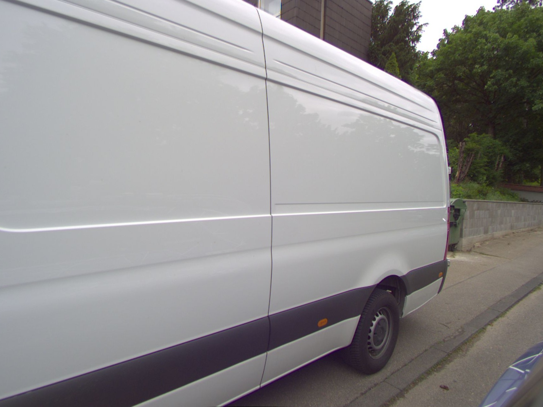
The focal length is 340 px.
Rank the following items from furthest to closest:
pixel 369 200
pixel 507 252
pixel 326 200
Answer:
pixel 507 252 > pixel 369 200 > pixel 326 200

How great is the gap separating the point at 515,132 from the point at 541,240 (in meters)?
15.6

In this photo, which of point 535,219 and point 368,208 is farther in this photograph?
point 535,219

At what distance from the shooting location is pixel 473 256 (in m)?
8.70

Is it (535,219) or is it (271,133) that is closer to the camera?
(271,133)

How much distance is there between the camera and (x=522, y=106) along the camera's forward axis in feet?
87.0

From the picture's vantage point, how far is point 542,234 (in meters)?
13.3

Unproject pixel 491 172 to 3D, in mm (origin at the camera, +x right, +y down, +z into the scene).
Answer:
(12541, -1724, 20159)

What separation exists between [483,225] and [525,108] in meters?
16.6

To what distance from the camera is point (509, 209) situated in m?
13.1

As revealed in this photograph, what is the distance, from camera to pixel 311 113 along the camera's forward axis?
2.11 meters

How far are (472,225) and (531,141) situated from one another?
58.6 ft

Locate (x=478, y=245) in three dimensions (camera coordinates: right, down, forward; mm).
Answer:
(5960, 1174, 10189)

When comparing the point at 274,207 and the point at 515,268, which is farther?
the point at 515,268

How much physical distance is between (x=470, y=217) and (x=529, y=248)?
1.76 metres

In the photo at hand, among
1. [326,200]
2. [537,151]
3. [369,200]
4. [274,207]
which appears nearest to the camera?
[274,207]

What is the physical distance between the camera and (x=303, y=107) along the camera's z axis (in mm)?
2099

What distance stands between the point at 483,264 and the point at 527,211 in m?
9.69

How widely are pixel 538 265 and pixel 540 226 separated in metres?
11.4

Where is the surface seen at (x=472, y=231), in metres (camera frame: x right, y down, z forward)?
(5.91, 0.79, 10.38)

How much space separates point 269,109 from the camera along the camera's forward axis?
1700 mm

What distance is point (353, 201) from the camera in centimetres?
261

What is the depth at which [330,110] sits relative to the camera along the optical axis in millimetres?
2428
